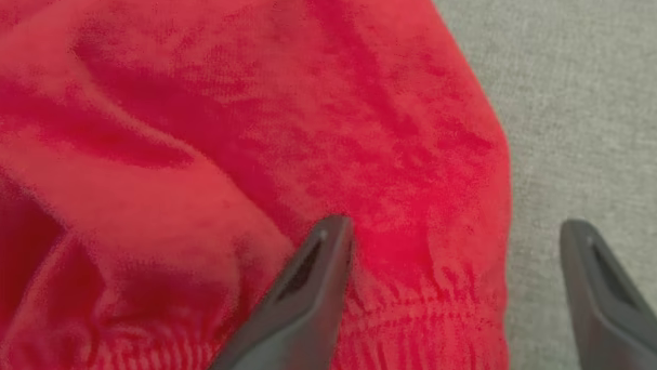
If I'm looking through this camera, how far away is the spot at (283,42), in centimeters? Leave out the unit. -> 13.3
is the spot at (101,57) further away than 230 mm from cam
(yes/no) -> no
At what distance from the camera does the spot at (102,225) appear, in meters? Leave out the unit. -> 0.111
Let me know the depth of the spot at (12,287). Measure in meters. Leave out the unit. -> 0.121
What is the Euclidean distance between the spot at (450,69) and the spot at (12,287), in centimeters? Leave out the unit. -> 10.4
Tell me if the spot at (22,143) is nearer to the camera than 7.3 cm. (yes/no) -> no
